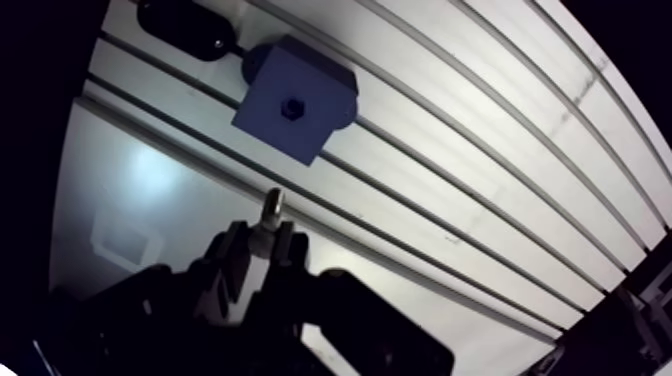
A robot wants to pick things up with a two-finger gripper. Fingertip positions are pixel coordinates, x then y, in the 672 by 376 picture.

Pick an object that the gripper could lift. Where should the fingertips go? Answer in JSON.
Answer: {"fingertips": [[264, 48], [362, 91]]}

